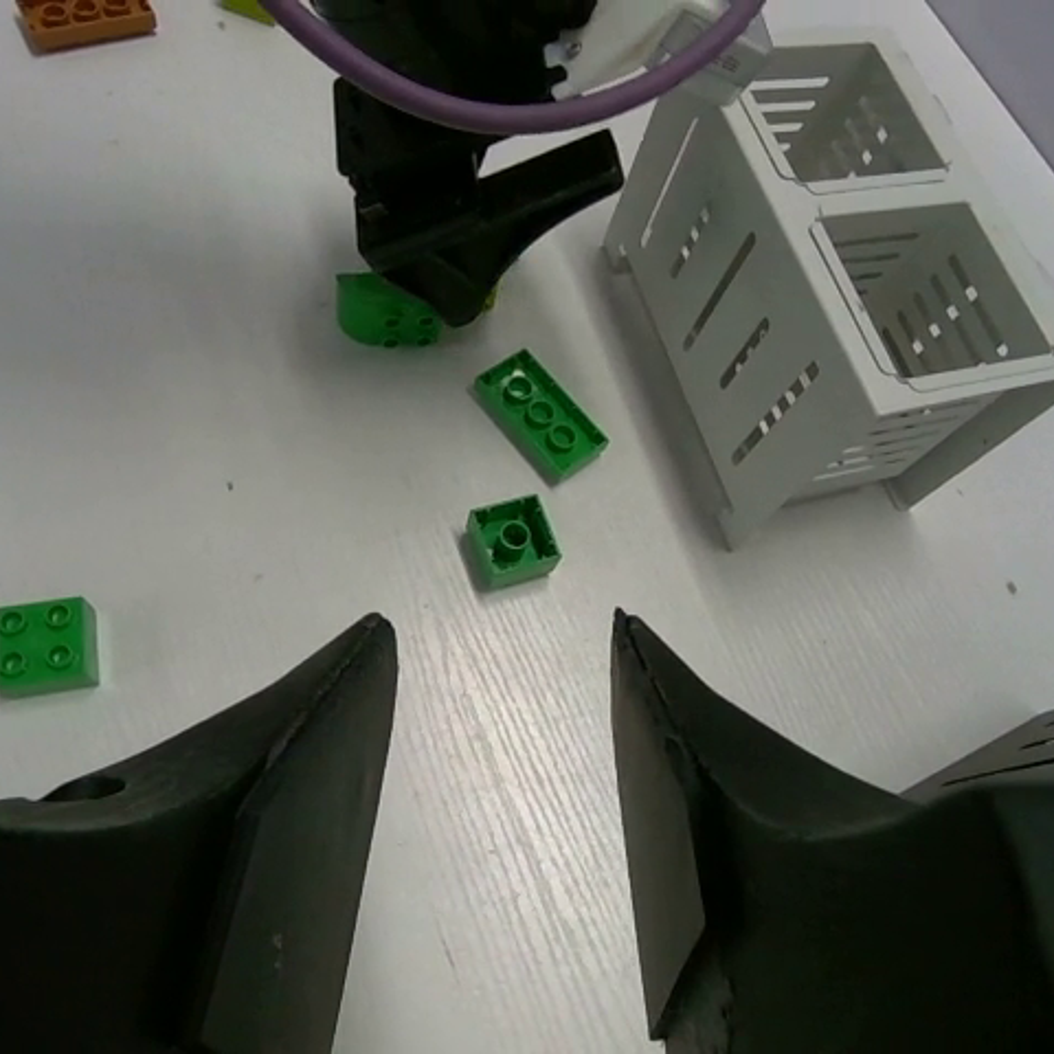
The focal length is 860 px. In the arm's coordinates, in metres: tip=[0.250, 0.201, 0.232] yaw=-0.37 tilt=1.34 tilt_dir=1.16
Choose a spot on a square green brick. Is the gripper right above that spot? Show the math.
Square green brick: at (47, 642)
Where the gripper would land: (407, 812)
Gap right in the picture ≈ -0.141 m
Gap up in the picture ≈ 0.054 m
Picture right, in the arm's axes = (cos(yaw), sin(yaw)) = (cos(-0.37), sin(-0.37)) = (0.932, -0.362)
Picture up, in the arm's axes = (-sin(yaw), cos(yaw)) = (0.362, 0.932)
Move = gap right × picture right + gap up × picture up = -0.141 × (0.932, -0.362) + 0.054 × (0.362, 0.932) = (-0.112, 0.101) m
Target = tip + move = (0.250, 0.201) + (-0.112, 0.101) = (0.138, 0.302) m
Length of the move = √((-0.112)² + 0.101²) = 0.151 m
Lined up (within 0.02 m)? 0.151 ≥ 0.02, so no
